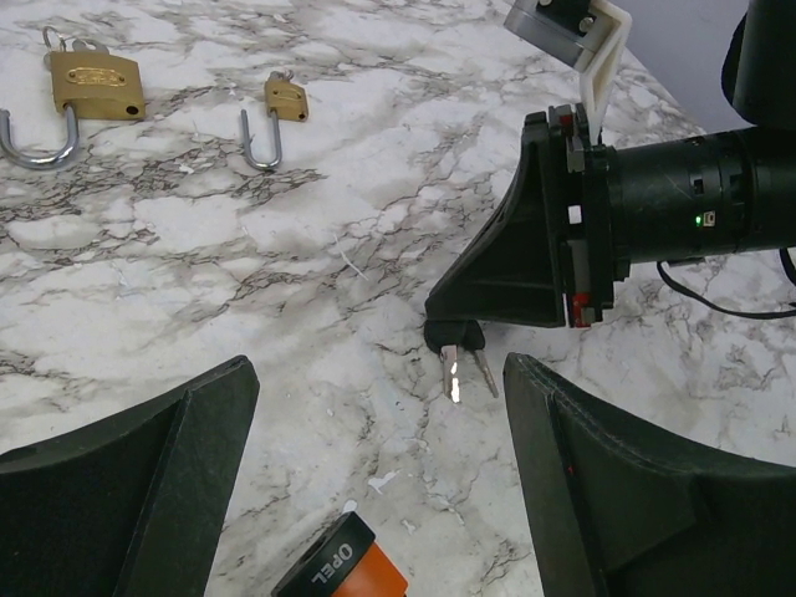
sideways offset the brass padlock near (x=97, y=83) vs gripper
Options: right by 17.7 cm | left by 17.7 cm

left by 17.7 cm

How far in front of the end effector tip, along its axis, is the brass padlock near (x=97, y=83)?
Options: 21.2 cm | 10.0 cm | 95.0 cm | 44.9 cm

21.2 cm

